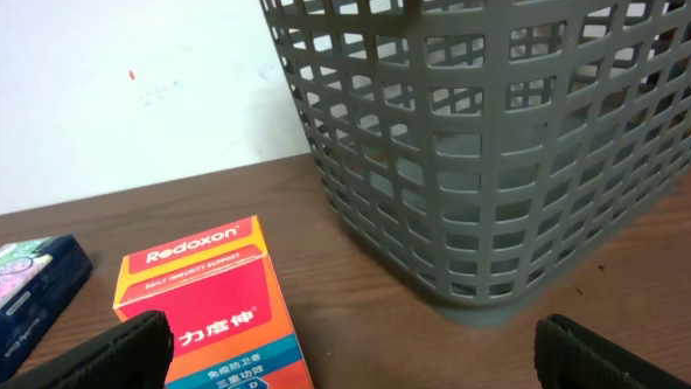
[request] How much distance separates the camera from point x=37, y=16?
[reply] 19.4 inches.
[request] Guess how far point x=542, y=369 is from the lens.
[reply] 3.5 inches.
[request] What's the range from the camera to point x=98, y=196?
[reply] 24.1 inches.
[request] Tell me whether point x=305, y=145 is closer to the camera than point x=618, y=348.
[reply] No.
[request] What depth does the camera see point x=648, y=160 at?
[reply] 11.4 inches.
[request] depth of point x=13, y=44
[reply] 19.9 inches.
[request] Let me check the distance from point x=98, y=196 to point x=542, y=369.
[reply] 27.0 inches.
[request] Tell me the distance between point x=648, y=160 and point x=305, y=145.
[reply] 18.1 inches.
